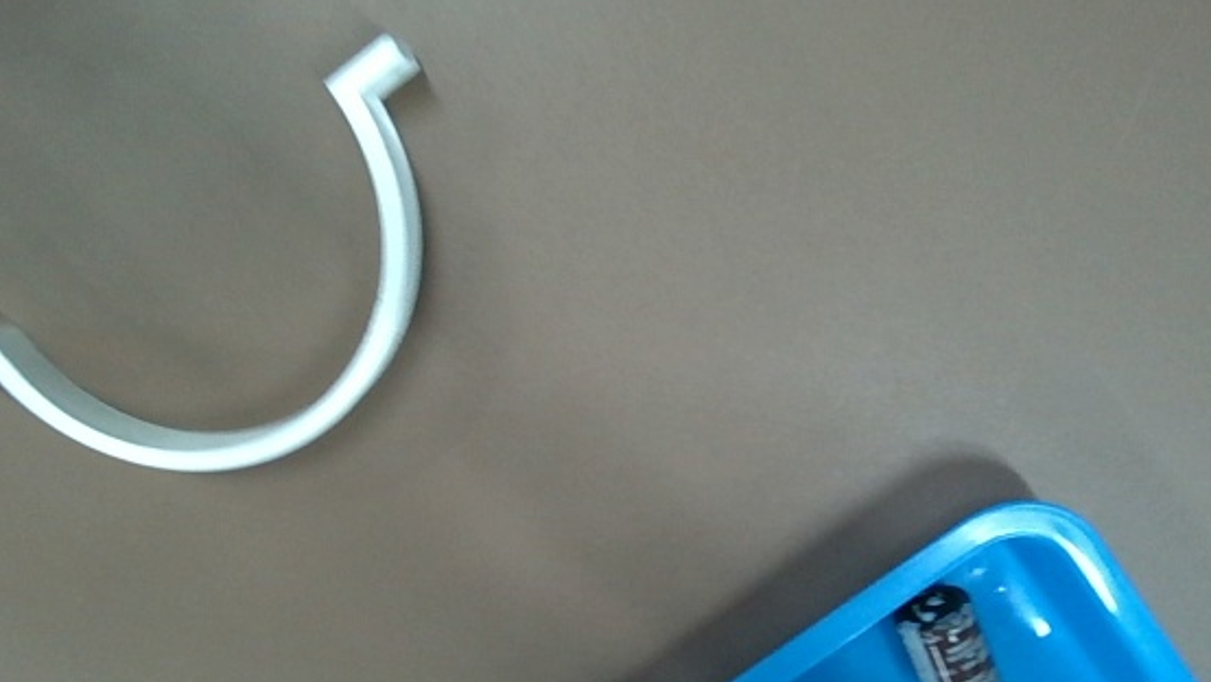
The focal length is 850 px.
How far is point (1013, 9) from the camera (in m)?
0.284
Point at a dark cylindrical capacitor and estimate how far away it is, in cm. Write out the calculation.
Location: (938, 628)
Opposite edges: (917, 669), (983, 641)
Apparent size = √((983 - 917)² + (669 - 641)²) = 72 px
Real size ≈ 2.7 cm
Distance = focal length × real size / apparent size = 850 × 2.7 / 72 = 31.9 cm
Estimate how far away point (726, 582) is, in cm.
34.7
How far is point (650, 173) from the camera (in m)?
0.298
